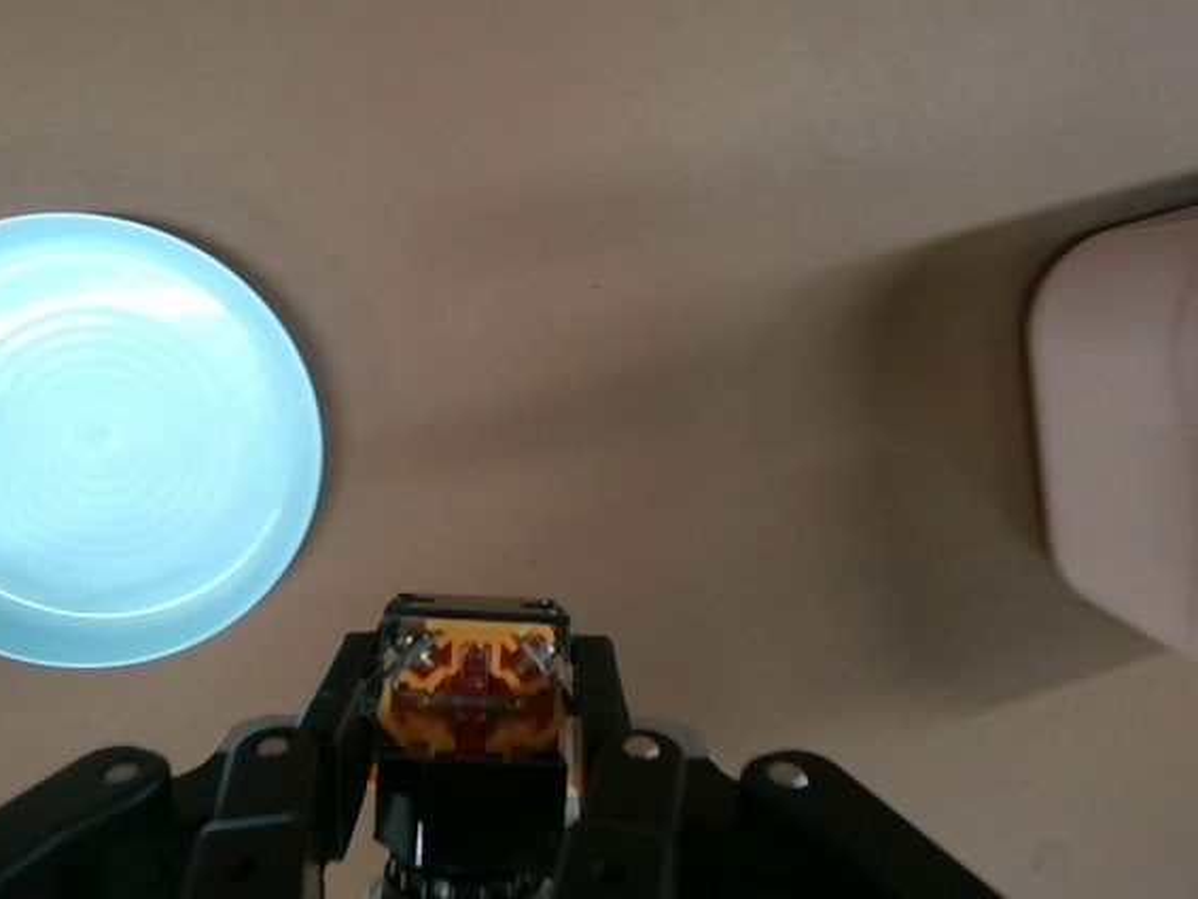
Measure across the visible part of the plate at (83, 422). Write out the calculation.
True size ~ 18.5 cm
Opposite edges: (81, 215), (81, 666)
Size in pixels = 666 - 215 = 451 px
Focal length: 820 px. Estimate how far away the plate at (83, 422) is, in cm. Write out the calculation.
Depth = focal length * true size / size in pixels = 820 * 18.5 / 451 = 33.6 cm
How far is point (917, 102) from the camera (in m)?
0.381
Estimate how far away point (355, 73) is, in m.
0.337
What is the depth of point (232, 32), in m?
0.327
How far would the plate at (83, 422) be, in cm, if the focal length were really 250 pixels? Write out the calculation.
Depth = focal length * true size / size in pixels = 250 * 18.5 / 451 = 10.3 cm
